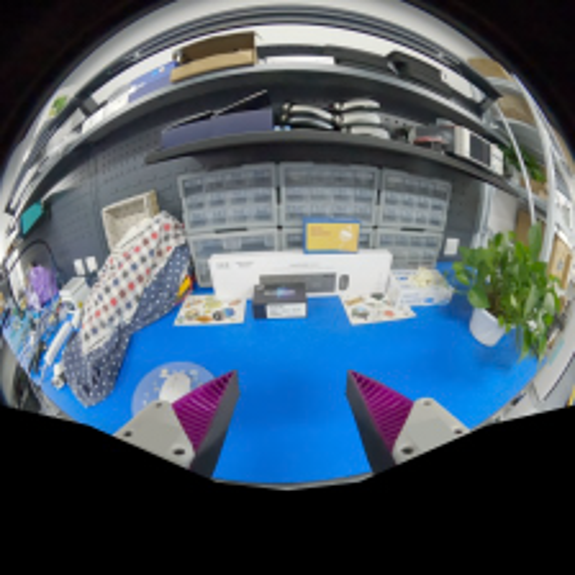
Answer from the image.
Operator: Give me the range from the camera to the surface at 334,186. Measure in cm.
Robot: 56.2 centimeters
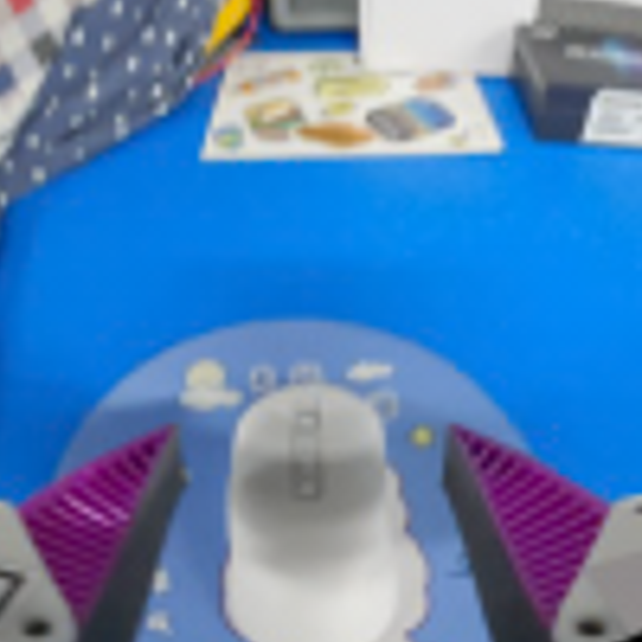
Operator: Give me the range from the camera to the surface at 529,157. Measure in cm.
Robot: 35.8 centimeters
